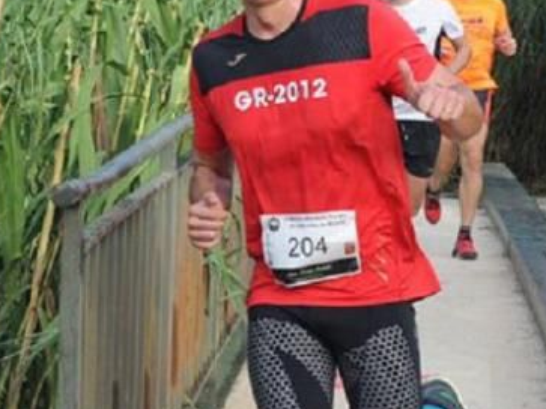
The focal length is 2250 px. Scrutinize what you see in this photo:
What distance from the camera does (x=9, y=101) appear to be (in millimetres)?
5254

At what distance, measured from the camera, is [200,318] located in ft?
26.1

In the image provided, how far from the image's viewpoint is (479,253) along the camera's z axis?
13675 millimetres

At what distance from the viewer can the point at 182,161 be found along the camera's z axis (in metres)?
7.57

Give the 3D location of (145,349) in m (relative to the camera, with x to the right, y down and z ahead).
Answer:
(-0.36, 0.40, 6.27)

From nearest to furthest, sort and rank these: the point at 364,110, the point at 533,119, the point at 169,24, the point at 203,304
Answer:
the point at 364,110 < the point at 169,24 < the point at 203,304 < the point at 533,119

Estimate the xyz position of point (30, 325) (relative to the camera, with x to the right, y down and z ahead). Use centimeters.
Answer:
(-57, 29, 531)

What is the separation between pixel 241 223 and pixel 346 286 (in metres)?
3.69

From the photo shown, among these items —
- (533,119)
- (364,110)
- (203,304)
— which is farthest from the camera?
(533,119)

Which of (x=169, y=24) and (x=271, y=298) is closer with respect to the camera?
(x=271, y=298)

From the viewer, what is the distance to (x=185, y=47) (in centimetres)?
695

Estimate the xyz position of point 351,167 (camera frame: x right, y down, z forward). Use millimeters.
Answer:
(174, -82, 4997)

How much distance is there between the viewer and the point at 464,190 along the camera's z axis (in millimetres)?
12789

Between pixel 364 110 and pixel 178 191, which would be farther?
pixel 178 191

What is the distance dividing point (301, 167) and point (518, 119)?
1408 cm

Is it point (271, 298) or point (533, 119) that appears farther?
point (533, 119)

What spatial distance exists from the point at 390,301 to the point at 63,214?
811 millimetres

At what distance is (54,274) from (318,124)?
90cm

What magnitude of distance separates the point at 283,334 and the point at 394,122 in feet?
1.77

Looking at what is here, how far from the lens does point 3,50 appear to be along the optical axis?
535 cm

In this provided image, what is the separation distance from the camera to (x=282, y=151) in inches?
196

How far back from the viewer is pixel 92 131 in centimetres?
614

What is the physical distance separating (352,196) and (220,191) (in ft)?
1.45
